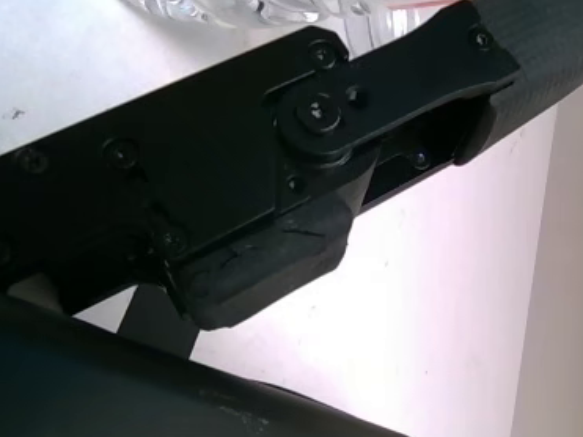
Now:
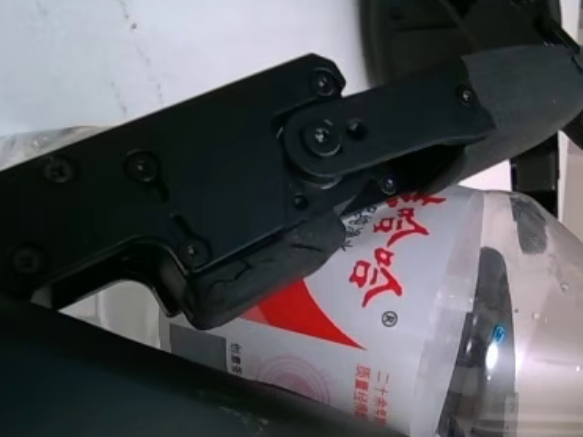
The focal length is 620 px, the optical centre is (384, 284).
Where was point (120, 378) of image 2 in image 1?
on the gripper
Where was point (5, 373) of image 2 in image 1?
on the gripper
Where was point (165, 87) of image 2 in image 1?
out of view
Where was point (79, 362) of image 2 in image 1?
on the gripper
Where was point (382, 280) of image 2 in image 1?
out of view
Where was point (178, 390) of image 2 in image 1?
on the gripper
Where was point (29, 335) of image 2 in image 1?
on the gripper
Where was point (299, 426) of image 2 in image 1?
on the gripper
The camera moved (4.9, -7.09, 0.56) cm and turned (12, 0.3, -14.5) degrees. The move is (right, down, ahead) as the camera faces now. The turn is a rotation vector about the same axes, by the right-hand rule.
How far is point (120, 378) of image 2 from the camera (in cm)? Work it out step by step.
Same point in image 1: it moves with the camera, so can't triangulate
Depth by eye ~ 6.0 cm
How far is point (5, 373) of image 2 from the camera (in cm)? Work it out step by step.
Same point in image 1: it moves with the camera, so can't triangulate
Depth by eye ~ 5.2 cm
